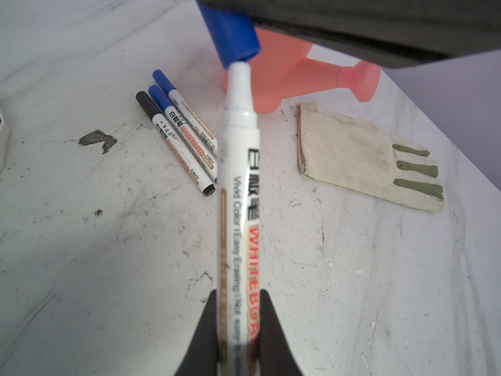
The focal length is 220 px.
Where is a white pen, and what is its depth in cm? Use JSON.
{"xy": [240, 177], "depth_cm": 6.2}
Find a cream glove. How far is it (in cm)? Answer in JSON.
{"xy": [365, 160], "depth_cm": 31.8}
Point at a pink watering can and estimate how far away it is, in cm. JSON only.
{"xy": [288, 80], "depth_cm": 26.3}
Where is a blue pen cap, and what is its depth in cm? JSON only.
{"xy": [233, 33], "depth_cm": 6.4}
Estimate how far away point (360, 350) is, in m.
0.20
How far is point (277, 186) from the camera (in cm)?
26.0
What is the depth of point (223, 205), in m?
0.06
